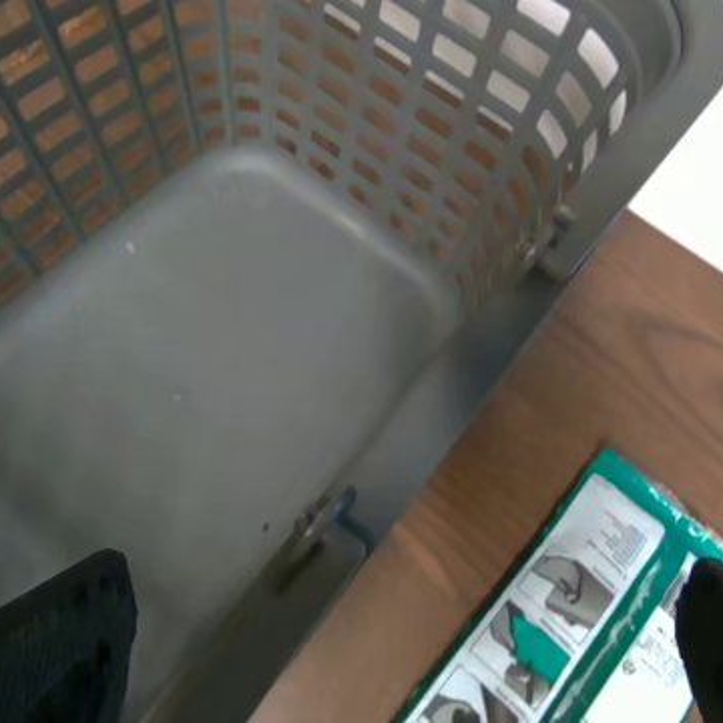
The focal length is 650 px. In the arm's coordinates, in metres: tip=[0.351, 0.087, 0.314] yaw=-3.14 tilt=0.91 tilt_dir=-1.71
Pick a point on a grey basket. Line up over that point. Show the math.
Grey basket: pixel (420, 141)
Where the gripper would land: (307, 650)
Offset right in the image ≈ 0.039 m
Offset up in the image ≈ 0.274 m
Image right, in the arm's axes = (cos(yaw), sin(yaw)) = (cos(-3.14), sin(-3.14)) = (-1.000, -0.002)
Image up, in the arm's axes = (-sin(yaw), cos(yaw)) = (0.002, -1.000)
Move = offset right * image right + offset up * image up = 0.039 * (-1.000, -0.002) + 0.274 * (0.002, -1.000) = (-0.038, -0.274) m
Target = tip + move = (0.351, 0.087) + (-0.038, -0.274) = (0.313, -0.187) m
Length of the move = sqrt((-0.038)^2 + (-0.274)^2) = 0.277 m
Lined up before moving (within 0.02 m)? 0.277 >= 0.02, so no
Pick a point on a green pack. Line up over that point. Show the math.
Green pack: pixel (563, 653)
Where the gripper would land: (307, 650)
Offset right in the image ≈ 0.152 m
Offset up in the image ≈ 0.000 m
Image right, in the arm's axes = (cos(yaw), sin(yaw)) = (cos(-3.14), sin(-3.14)) = (-1.000, -0.002)
Image up, in the arm's axes = (-sin(yaw), cos(yaw)) = (0.002, -1.000)
Move = offset right * image right + offset up * image up = 0.152 * (-1.000, -0.002) + 0.000 * (0.002, -1.000) = (-0.152, 0.000) m
Target = tip + move = (0.351, 0.087) + (-0.152, 0.000) = (0.199, 0.087) m
Length of the move = sqrt((-0.152)^2 + 0.000^2) = 0.152 m
Lined up before moving (within 0.02 m)? 0.152 >= 0.02, so no
